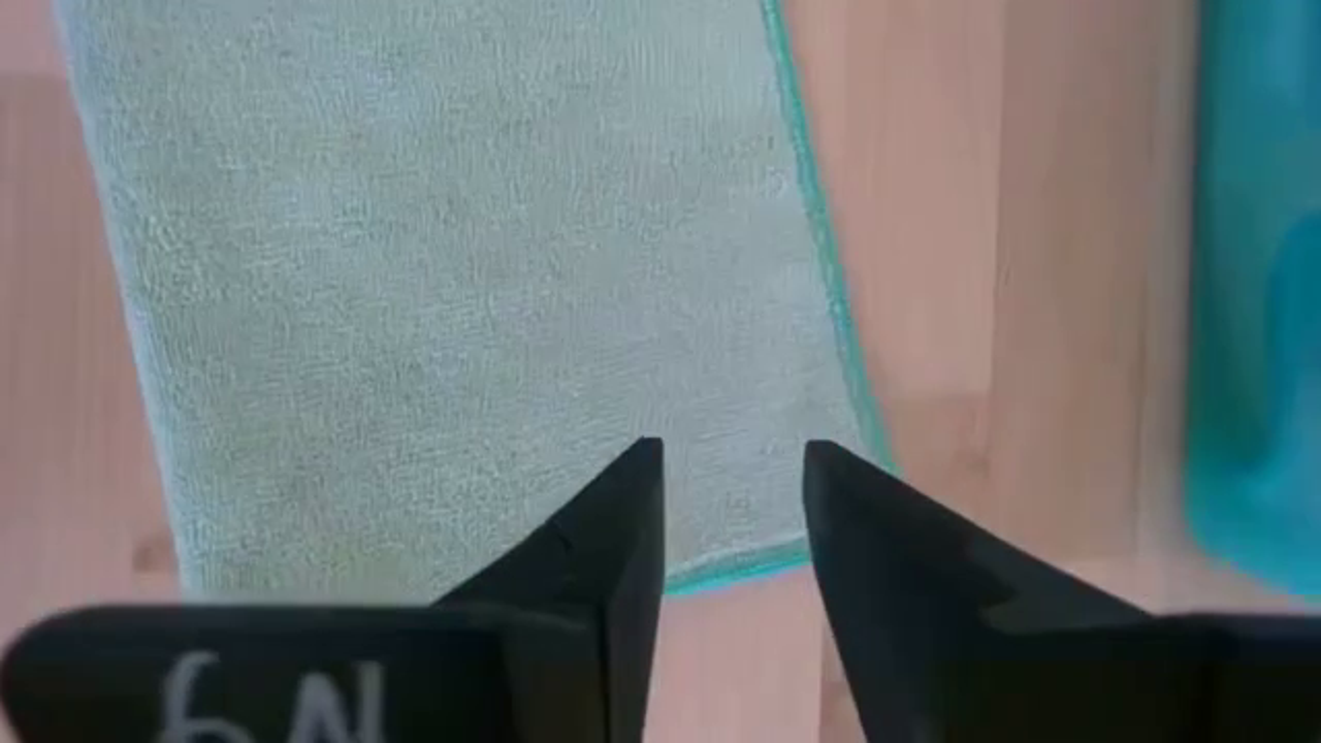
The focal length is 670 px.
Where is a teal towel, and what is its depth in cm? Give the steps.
Pixel: (469, 228)
Endpoints: (126, 307), (837, 263)
Span in the image = sqrt((837 - 126)**2 + (307 - 263)**2) = 712 px
True span ~ 19.1 cm
Distance = focal length * true span / span in the image = 670 * 19.1 / 712 = 18.0 cm
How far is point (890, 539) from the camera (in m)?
0.07
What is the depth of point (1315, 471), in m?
0.16
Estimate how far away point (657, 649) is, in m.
0.19
